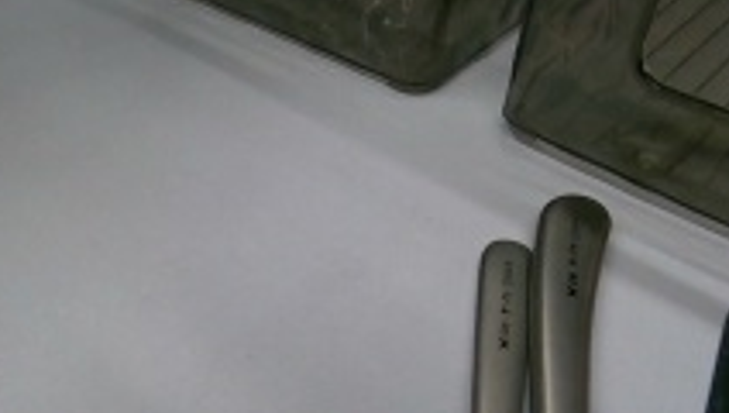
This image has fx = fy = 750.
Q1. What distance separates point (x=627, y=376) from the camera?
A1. Approx. 17.2 centimeters

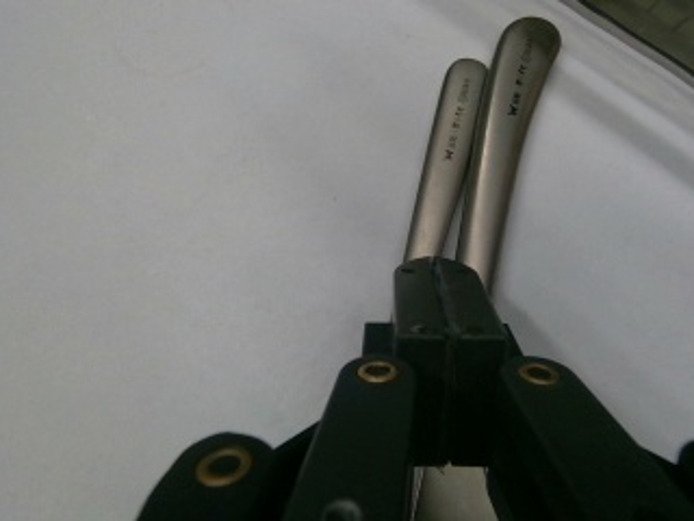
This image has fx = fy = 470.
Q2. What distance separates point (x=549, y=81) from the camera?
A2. Approx. 13.6 centimeters

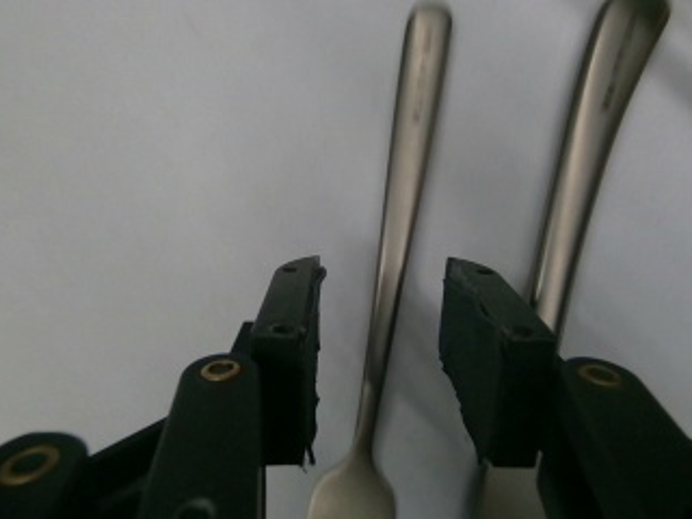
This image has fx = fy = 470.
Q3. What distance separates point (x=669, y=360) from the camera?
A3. Approx. 12.1 centimeters

